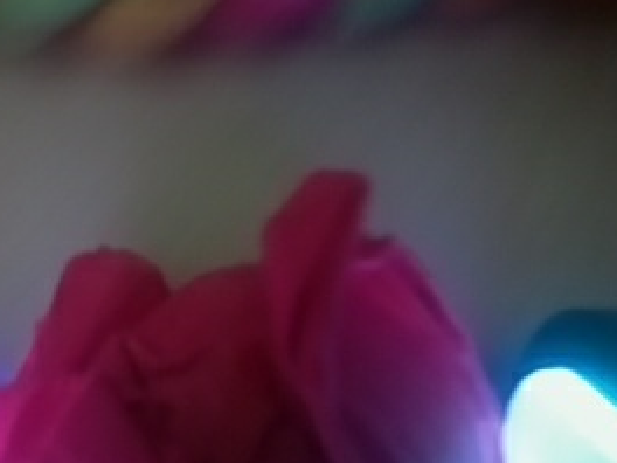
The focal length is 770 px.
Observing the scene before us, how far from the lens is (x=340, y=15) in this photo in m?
0.08

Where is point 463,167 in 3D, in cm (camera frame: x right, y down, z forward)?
(1.7, -0.7, 8.9)

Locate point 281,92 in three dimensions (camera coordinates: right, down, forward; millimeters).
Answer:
(-3, -15, 86)

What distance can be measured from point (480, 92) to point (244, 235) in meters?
0.03

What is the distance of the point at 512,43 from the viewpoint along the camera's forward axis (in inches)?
3.36

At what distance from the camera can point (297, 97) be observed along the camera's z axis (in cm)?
8.6

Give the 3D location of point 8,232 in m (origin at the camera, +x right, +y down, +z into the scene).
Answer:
(-0.034, 0.001, 0.084)

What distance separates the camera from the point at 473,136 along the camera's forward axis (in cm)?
8.8

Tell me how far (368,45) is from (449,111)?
1.2 centimetres

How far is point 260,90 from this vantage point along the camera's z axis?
85 mm

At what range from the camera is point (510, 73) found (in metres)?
0.09

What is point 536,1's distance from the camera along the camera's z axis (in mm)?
83

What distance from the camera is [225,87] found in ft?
0.28

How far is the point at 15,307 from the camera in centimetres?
8.7
